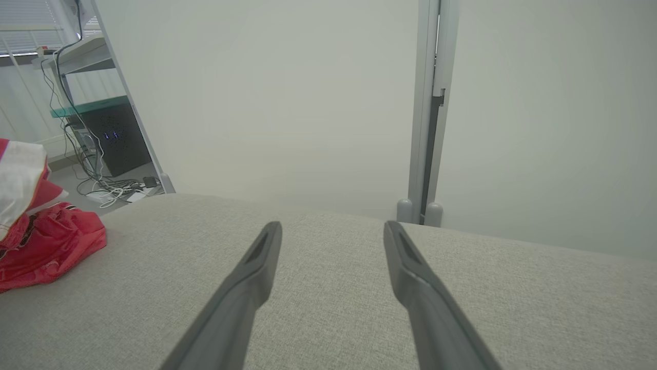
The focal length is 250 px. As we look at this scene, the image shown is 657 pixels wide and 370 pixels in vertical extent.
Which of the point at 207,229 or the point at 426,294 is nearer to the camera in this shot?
the point at 426,294

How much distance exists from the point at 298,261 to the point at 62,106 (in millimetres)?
2131

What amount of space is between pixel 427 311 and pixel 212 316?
0.188 feet

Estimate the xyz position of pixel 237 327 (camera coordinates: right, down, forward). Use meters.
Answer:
(-0.023, 0.031, 0.064)

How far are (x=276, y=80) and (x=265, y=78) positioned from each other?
35mm

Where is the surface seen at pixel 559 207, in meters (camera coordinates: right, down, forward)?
(0.488, 0.005, 0.514)

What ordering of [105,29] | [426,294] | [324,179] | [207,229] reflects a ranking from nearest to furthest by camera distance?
[426,294] → [207,229] → [324,179] → [105,29]

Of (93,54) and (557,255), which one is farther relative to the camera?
(93,54)

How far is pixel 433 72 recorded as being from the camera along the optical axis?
51.4 cm

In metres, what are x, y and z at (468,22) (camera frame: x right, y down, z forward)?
(0.255, -0.330, 0.443)

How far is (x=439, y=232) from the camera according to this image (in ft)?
1.103

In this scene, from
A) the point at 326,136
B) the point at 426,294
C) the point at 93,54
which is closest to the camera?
the point at 426,294

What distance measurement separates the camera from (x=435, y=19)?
0.467 m

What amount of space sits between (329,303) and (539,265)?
0.227 meters

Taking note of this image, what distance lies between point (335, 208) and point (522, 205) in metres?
0.461

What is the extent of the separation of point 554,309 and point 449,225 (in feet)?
1.475

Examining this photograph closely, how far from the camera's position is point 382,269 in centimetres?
26.5

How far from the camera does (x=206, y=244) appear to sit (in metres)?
0.339

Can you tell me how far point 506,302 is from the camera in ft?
0.718

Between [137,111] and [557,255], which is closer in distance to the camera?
[557,255]

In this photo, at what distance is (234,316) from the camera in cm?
6.5

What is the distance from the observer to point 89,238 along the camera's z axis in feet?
1.130

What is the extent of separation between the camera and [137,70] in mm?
845
